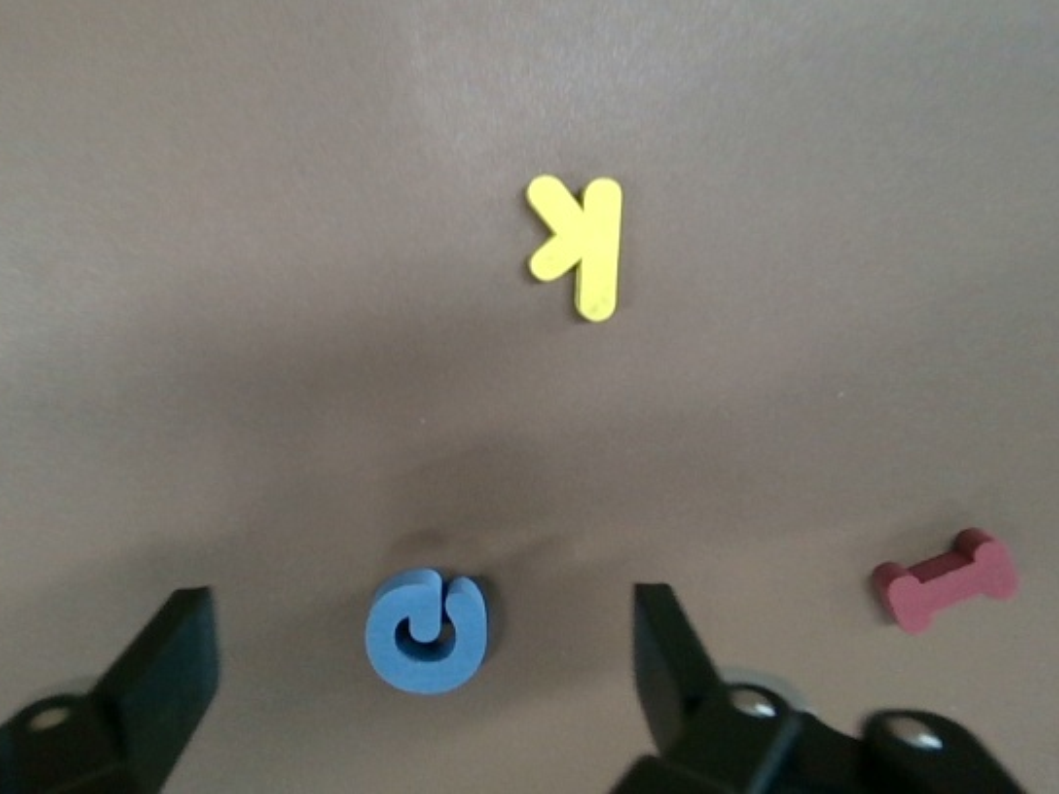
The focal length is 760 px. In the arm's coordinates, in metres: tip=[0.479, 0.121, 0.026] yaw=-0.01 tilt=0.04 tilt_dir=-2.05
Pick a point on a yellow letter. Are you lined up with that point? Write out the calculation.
Yellow letter: at (581, 242)
Spot straight below the gripper: (432, 539)
Error right in the picture: about 0.037 m
Error up in the picture: about 0.076 m
Picture right, in the arm's axes = (cos(yaw), sin(yaw)) = (cos(-0.01), sin(-0.01)) = (1.000, -0.010)
Picture up, in the arm's axes = (-sin(yaw), cos(yaw)) = (0.010, 1.000)
Move = error right * picture right + error up * picture up = 0.037 * (1.000, -0.010) + 0.076 * (0.010, 1.000) = (0.038, 0.076) m
Target = tip + move = (0.479, 0.121) + (0.038, 0.076) = (0.517, 0.197) m
Distance to move = sqrt(0.038^2 + 0.076^2) = 0.085 m
Lined up (within 0.02 m)? 0.085 >= 0.02, so no
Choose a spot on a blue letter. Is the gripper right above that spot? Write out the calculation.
Blue letter: at (425, 641)
Spot straight below the gripper: (432, 539)
Error right in the picture: about -0.003 m
Error up in the picture: about -0.029 m
Picture right, in the arm's axes = (cos(yaw), sin(yaw)) = (cos(-0.01), sin(-0.01)) = (1.000, -0.010)
Picture up, in the arm's axes = (-sin(yaw), cos(yaw)) = (0.010, 1.000)
Move = error right * picture right + error up * picture up = -0.003 * (1.000, -0.010) + (-0.029) * (0.010, 1.000) = (-0.003, -0.029) m
Target = tip + move = (0.479, 0.121) + (-0.003, -0.029) = (0.476, 0.092) m
Distance to move = sqrt((-0.003)^2 + (-0.029)^2) = 0.029 m
Lined up (within 0.02 m)? 0.029 >= 0.02, so no
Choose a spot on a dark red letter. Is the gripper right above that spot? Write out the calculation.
Dark red letter: at (947, 578)
Spot straight below the gripper: (432, 539)
Error right in the picture: about 0.133 m
Error up in the picture: about -0.012 m
Picture right, in the arm's axes = (cos(yaw), sin(yaw)) = (cos(-0.01), sin(-0.01)) = (1.000, -0.010)
Picture up, in the arm's axes = (-sin(yaw), cos(yaw)) = (0.010, 1.000)
Move = error right * picture right + error up * picture up = 0.133 * (1.000, -0.010) + (-0.012) * (0.010, 1.000) = (0.133, -0.013) m
Target = tip + move = (0.479, 0.121) + (0.133, -0.013) = (0.612, 0.108) m
Distance to move = sqrt(0.133^2 + (-0.013)^2) = 0.134 m
Lined up (within 0.02 m)? 0.134 >= 0.02, so no
